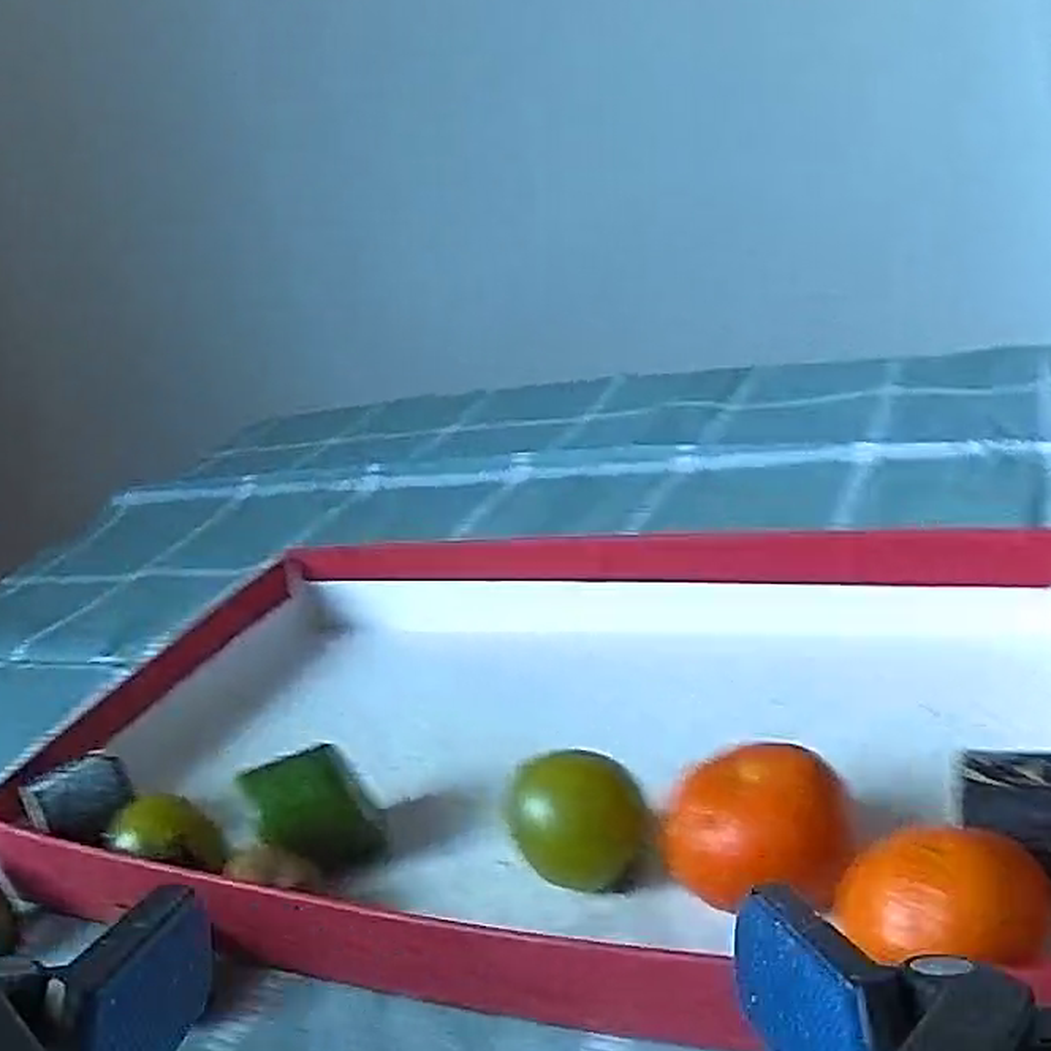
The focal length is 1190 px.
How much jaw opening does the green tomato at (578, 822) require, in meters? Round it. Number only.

0.04

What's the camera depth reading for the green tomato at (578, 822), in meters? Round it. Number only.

0.28

